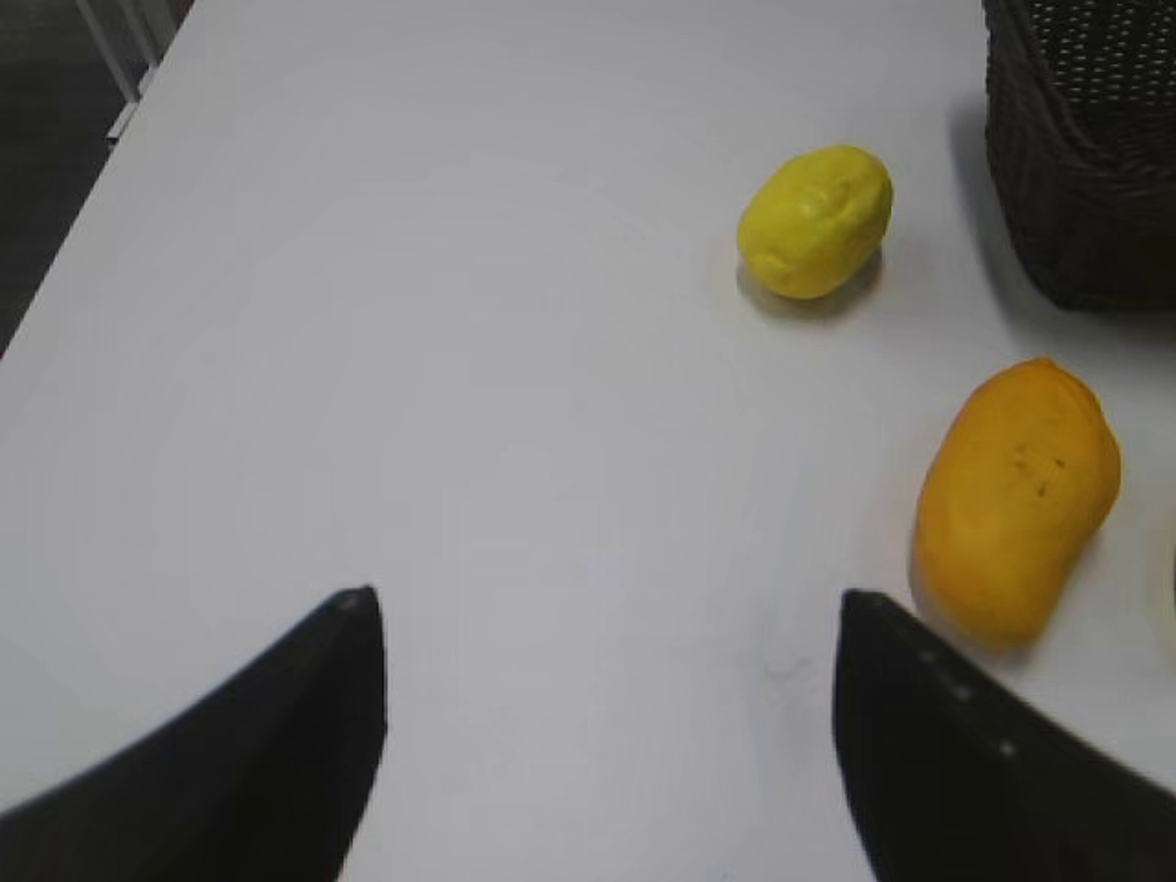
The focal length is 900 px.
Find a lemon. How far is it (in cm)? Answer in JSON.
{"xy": [818, 221], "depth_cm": 40.9}
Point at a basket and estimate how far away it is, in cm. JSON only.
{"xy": [1085, 166], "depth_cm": 36.9}
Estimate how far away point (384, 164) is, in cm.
52.6
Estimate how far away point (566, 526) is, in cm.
37.1
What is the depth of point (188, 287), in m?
0.46
